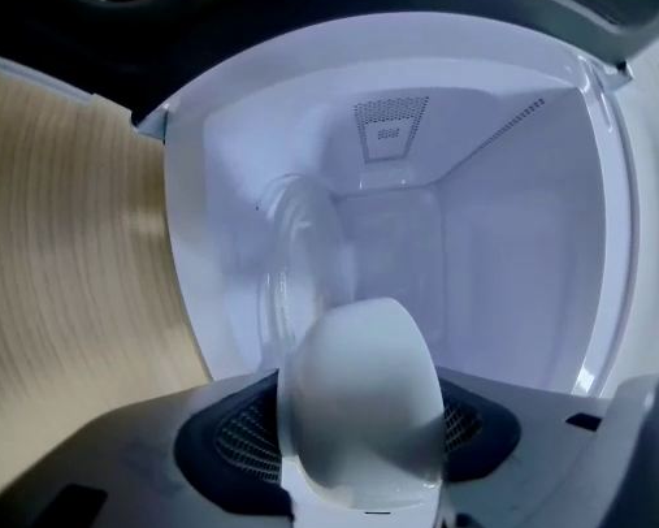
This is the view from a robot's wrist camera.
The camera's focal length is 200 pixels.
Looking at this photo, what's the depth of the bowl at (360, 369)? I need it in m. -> 0.077 m
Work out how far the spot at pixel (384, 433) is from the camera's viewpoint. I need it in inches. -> 2.4 in
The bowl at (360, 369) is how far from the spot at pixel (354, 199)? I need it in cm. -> 27.3 cm
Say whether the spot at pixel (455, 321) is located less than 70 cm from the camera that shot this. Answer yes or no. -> yes
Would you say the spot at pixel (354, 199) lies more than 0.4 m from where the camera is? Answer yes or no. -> no
